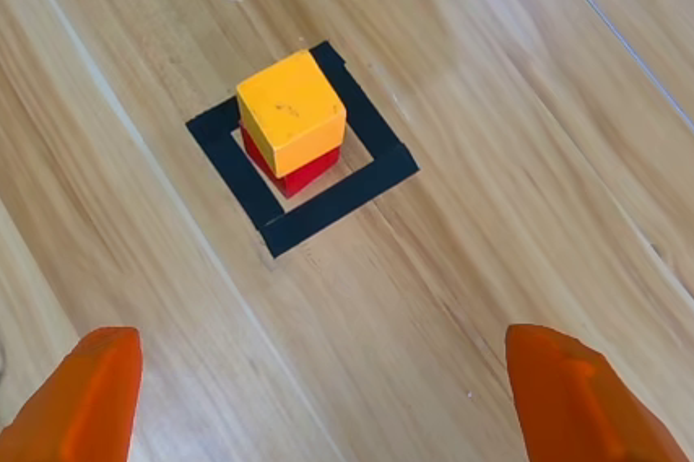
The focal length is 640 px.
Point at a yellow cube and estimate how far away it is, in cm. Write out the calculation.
Pixel: (293, 113)
Edges: (267, 70), (317, 157)
Size in pixels = sqrt((317 - 267)**2 + (157 - 70)**2) = 100 px
Real size ~ 5.0 cm
Distance = focal length * real size / size in pixels = 640 * 5.0 / 100 = 32.0 cm
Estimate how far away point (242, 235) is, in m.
0.375
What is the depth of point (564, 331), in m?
0.362
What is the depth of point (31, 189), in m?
0.382
